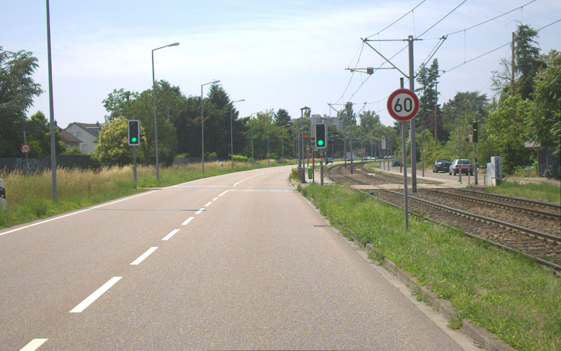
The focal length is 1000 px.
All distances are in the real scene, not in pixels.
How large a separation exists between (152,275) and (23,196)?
59.3ft

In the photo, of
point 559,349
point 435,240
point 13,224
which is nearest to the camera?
point 559,349

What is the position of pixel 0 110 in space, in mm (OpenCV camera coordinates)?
(-21493, -4693, 77456)

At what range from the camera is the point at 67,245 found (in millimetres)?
17051

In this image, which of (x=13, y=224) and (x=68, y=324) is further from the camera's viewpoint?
(x=13, y=224)

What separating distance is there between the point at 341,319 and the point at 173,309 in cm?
170

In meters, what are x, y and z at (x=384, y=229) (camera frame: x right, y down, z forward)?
(1.82, 0.98, 17.21)

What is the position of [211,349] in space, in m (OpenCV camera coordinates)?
(-0.52, 1.36, 7.72)

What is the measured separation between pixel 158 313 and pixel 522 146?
6648 cm

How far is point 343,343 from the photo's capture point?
8.02 m

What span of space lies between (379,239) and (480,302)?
7.65 m

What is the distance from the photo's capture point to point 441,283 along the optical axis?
1067 cm

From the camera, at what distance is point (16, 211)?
2411 centimetres

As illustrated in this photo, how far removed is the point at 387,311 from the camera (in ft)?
32.1

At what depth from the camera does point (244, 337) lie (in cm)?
831

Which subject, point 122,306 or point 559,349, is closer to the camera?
point 559,349

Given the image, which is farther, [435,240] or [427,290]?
[435,240]

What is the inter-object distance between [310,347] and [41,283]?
501 centimetres

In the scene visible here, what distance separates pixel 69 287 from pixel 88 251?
176 inches

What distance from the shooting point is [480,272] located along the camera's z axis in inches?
475

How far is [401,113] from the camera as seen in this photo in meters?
18.2

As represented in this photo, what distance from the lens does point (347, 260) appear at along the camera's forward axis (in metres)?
14.7

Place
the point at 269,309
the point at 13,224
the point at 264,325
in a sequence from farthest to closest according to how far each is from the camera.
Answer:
the point at 13,224, the point at 269,309, the point at 264,325
